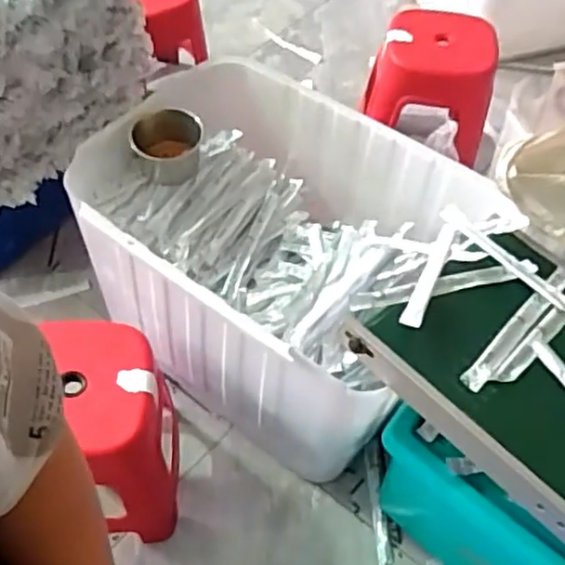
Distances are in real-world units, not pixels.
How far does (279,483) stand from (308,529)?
105mm

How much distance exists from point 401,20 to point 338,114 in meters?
0.522

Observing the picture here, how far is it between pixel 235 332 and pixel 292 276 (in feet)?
0.911

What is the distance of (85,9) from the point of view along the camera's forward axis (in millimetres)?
1339

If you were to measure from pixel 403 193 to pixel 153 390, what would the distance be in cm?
59.4

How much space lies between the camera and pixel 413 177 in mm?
1284

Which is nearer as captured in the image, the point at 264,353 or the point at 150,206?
the point at 264,353

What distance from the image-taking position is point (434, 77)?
1.610m

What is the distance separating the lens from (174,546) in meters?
1.187

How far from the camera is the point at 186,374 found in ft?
4.347

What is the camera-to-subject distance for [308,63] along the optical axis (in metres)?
2.135

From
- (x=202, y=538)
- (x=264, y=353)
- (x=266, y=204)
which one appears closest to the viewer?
(x=264, y=353)

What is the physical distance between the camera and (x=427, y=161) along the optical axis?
125.6 centimetres

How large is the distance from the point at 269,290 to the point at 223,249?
0.121 metres

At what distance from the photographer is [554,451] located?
855mm

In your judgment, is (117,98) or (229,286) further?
(117,98)

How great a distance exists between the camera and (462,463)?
40.70 inches

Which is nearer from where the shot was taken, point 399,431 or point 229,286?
point 399,431

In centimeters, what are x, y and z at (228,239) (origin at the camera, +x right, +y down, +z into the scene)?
(-10.4, -7.6, 129.0)

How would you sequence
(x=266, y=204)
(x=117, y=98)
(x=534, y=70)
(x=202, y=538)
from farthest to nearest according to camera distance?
(x=534, y=70), (x=117, y=98), (x=266, y=204), (x=202, y=538)

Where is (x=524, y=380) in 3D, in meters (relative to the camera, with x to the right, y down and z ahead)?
(0.321, 0.135, 0.931)

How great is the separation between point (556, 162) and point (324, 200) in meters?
0.483

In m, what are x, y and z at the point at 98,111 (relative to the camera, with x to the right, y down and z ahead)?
(-0.397, -0.359, 1.486)
